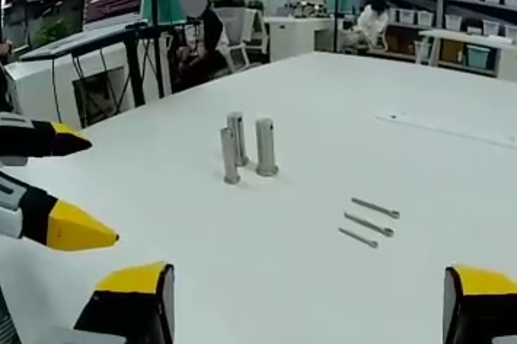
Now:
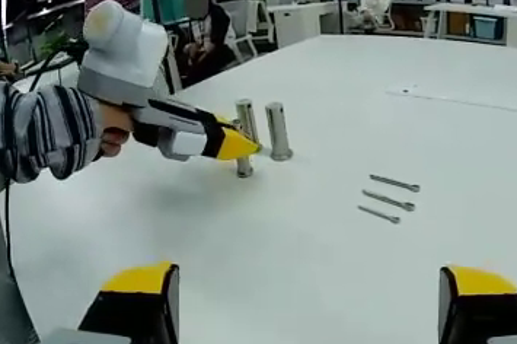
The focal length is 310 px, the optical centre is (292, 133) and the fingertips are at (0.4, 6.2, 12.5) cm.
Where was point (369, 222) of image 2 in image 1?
[348, 244]
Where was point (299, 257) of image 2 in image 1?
[280, 272]
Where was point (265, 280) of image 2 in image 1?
[248, 291]
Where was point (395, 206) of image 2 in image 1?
[374, 230]
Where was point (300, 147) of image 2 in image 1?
[284, 166]
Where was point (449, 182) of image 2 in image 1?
[429, 211]
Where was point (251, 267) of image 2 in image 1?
[235, 277]
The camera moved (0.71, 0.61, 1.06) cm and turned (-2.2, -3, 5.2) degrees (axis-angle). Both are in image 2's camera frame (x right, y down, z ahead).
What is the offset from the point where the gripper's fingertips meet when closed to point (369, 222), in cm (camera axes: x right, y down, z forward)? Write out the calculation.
Match in image 1: (348, 244)
Lens distortion: small
With the camera's turn undone = (348, 244) rotated by (2.2, 3, -5.2) degrees = (373, 226)
Shift in x = 373 - 369 = 4 px, too small to triangulate
Estimated depth ~ 24.3 cm
Right of the camera ~ 6.3 cm
Down from the camera ~ 7.3 cm
Offset = (right, down, depth) - fingertips = (6.3, 7.3, 24.3) - (0.4, 6.2, 12.5) = (5.9, 1.1, 11.8) cm
Between the fingers? no
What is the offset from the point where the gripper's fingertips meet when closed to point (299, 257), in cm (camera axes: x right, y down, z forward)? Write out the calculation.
Match in image 1: (280, 272)
Lens distortion: small
With the camera's turn undone = (280, 272) rotated by (2.2, 3, -5.2) degrees = (308, 258)
Shift in x = 308 - 299 = 9 px, too small to triangulate
Estimated depth ~ 21.8 cm
Right of the camera ~ 0.5 cm
Down from the camera ~ 9.2 cm
Offset = (right, down, depth) - fingertips = (0.5, 9.2, 21.8) - (0.4, 6.2, 12.5) = (0.1, 3.0, 9.3) cm
Between the fingers? no
